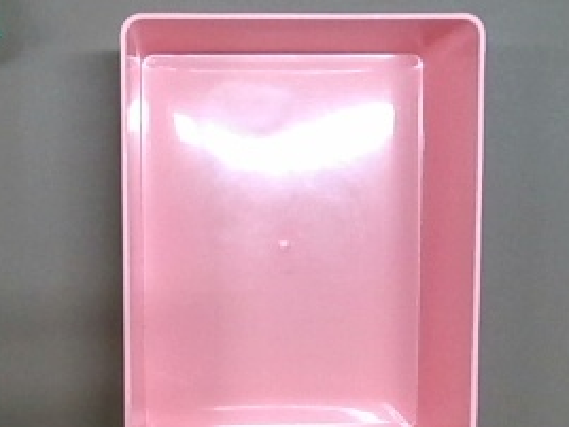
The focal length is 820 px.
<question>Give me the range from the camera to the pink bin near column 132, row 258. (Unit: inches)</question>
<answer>22.9 inches.</answer>
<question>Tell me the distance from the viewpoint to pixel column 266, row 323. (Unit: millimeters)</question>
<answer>653 millimeters.</answer>
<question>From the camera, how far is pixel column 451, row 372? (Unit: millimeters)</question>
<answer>619 millimeters.</answer>
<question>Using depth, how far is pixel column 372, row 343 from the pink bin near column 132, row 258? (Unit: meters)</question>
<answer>0.209 meters.</answer>
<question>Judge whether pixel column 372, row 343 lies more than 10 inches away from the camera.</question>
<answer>Yes.</answer>
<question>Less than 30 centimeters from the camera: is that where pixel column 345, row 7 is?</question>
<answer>No.</answer>
